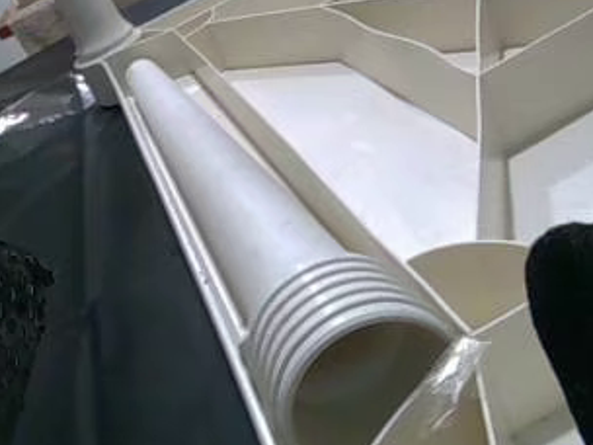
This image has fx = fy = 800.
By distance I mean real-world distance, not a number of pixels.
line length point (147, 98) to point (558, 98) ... 21.7 cm
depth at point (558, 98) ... 29.6 cm
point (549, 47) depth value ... 28.9 cm
